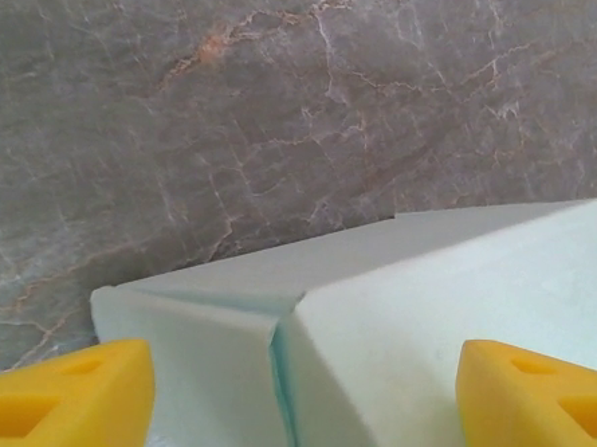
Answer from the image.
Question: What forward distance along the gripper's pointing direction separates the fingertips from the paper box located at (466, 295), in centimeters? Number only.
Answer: 2.7

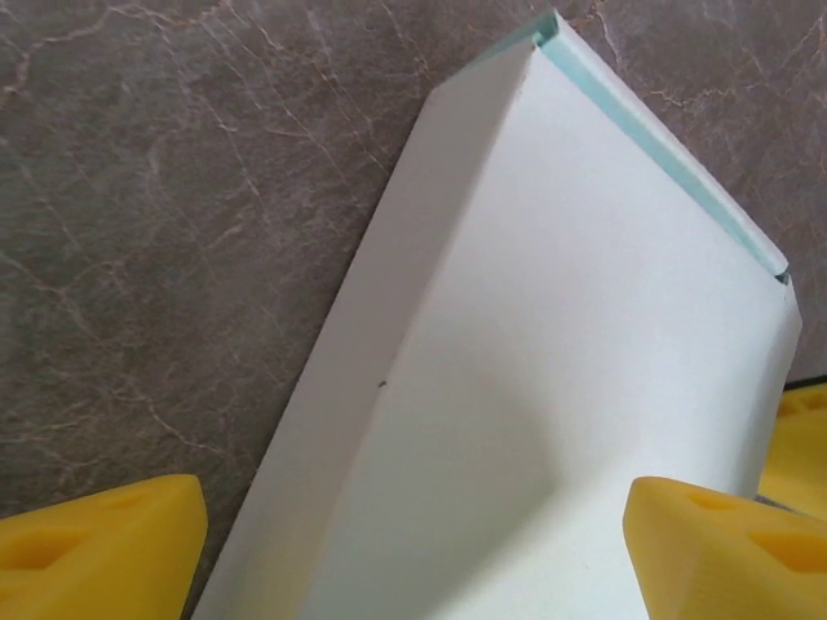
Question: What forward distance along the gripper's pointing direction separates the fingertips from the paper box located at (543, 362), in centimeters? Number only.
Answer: 1.4

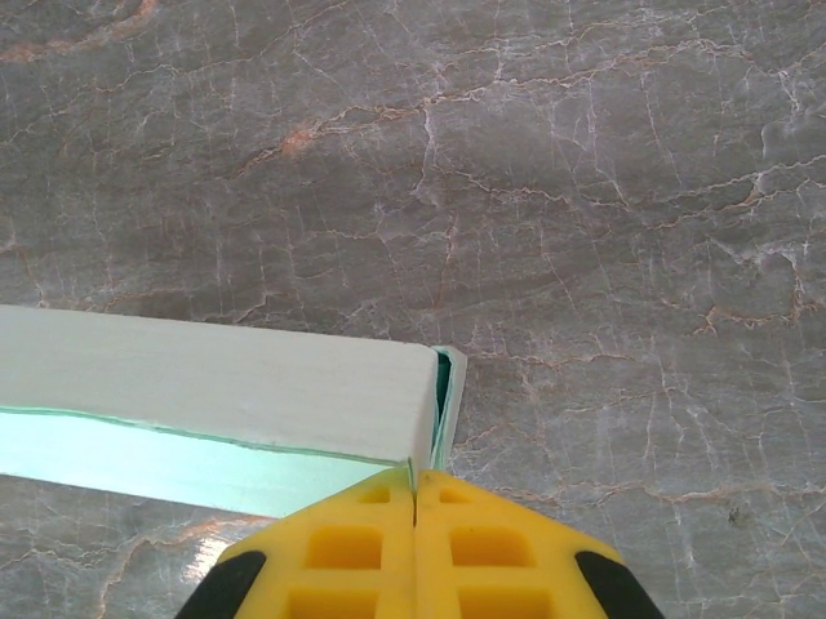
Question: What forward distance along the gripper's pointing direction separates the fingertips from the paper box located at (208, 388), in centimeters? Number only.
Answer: 2.0

